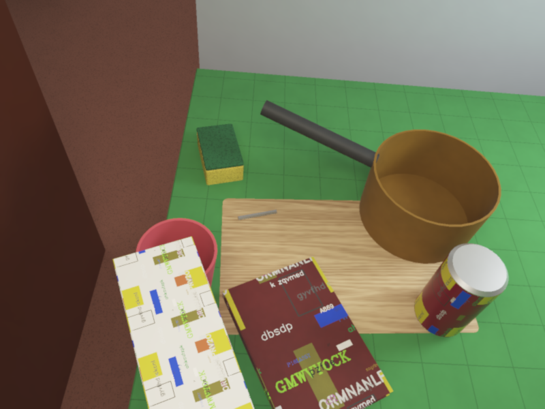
the can at 460,290 camera distance	49.0 cm
spatial distance the sponge at 220,154 to the can at 460,290	37.5 cm
the sponge at 220,154 range from camera	68.1 cm
the spot at 293,172 z distance from camera	72.3 cm
